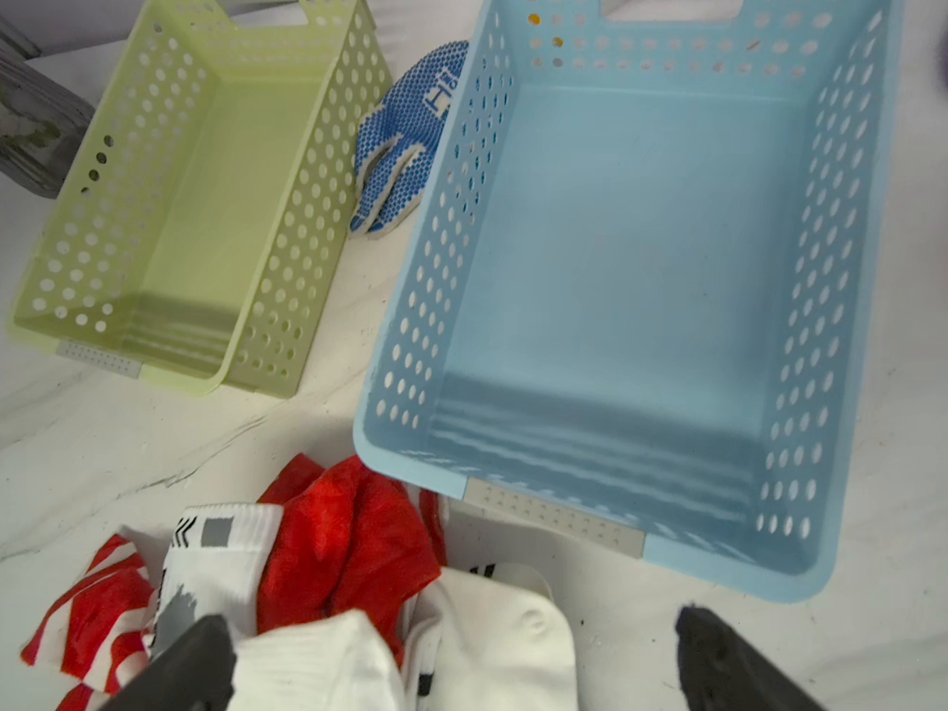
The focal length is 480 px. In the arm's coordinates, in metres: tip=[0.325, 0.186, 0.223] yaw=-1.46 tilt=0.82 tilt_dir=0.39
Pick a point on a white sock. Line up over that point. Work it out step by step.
White sock: at (503, 692)
Spot straight below the gripper: (550, 570)
Gap right in the picture ≈ -0.021 m
Gap up in the picture ≈ -0.049 m
Picture right, in the arm's axes = (cos(yaw), sin(yaw)) = (cos(-1.46), sin(-1.46)) = (0.111, -0.994)
Picture up, in the arm's axes = (-sin(yaw), cos(yaw)) = (0.994, 0.111)
Move = gap right × picture right + gap up × picture up = -0.021 × (0.111, -0.994) + (-0.049) × (0.994, 0.111) = (-0.051, 0.015) m
Target = tip + move = (0.325, 0.186) + (-0.051, 0.015) = (0.274, 0.201) m
Length of the move = √((-0.051)² + 0.015²) = 0.053 m
Lined up before moving (within 0.02 m)? 0.053 ≥ 0.02, so no
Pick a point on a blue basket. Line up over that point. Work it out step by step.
Blue basket: at (622, 341)
Spot straight below the gripper: (550, 570)
Gap right in the picture ≈ 0.052 m
Gap up in the picture ≈ 0.126 m
Picture right, in the arm's axes = (cos(yaw), sin(yaw)) = (cos(-1.46), sin(-1.46)) = (0.111, -0.994)
Picture up, in the arm's axes = (-sin(yaw), cos(yaw)) = (0.994, 0.111)
Move = gap right × picture right + gap up × picture up = 0.052 × (0.111, -0.994) + 0.126 × (0.994, 0.111) = (0.131, -0.038) m
Target = tip + move = (0.325, 0.186) + (0.131, -0.038) = (0.456, 0.148) m
Length of the move = √(0.131² + (-0.038)²) = 0.136 m
Lined up before moving (within 0.02 m)? 0.136 ≥ 0.02, so no
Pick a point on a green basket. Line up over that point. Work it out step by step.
Green basket: at (181, 270)
Spot straight below the gripper: (550, 570)
Gap right in the picture ≈ -0.305 m
Gap up in the picture ≈ 0.221 m
Picture right, in the arm's axes = (cos(yaw), sin(yaw)) = (cos(-1.46), sin(-1.46)) = (0.111, -0.994)
Picture up, in the arm's axes = (-sin(yaw), cos(yaw)) = (0.994, 0.111)
Move = gap right × picture right + gap up × picture up = -0.305 × (0.111, -0.994) + 0.221 × (0.994, 0.111) = (0.186, 0.328) m
Target = tip + move = (0.325, 0.186) + (0.186, 0.328) = (0.511, 0.514) m
Length of the move = √(0.186² + 0.328²) = 0.377 m
Lined up before moving (within 0.02 m)? 0.377 ≥ 0.02, so no
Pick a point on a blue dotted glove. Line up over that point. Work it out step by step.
Blue dotted glove: at (399, 131)
Spot straight below the gripper: (550, 570)
Gap right in the picture ≈ -0.099 m
Gap up in the picture ≈ 0.301 m
Picture right, in the arm's axes = (cos(yaw), sin(yaw)) = (cos(-1.46), sin(-1.46)) = (0.111, -0.994)
Picture up, in the arm's axes = (-sin(yaw), cos(yaw)) = (0.994, 0.111)
Move = gap right × picture right + gap up × picture up = -0.099 × (0.111, -0.994) + 0.301 × (0.994, 0.111) = (0.288, 0.132) m
Target = tip + move = (0.325, 0.186) + (0.288, 0.132) = (0.613, 0.318) m
Length of the move = √(0.288² + 0.132²) = 0.317 m
Lined up before moving (within 0.02 m)? 0.317 ≥ 0.02, so no
